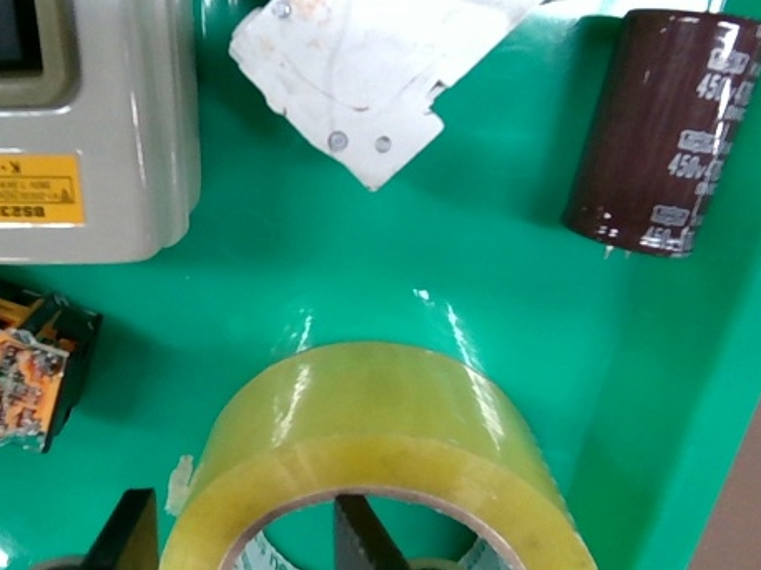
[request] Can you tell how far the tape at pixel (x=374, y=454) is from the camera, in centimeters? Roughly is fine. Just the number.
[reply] 14
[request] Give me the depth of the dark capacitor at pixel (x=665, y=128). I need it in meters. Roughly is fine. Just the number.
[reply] 0.14
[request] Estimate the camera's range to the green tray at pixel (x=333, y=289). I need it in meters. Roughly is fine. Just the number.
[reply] 0.18
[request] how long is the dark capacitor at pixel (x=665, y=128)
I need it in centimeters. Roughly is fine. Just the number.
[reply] 5
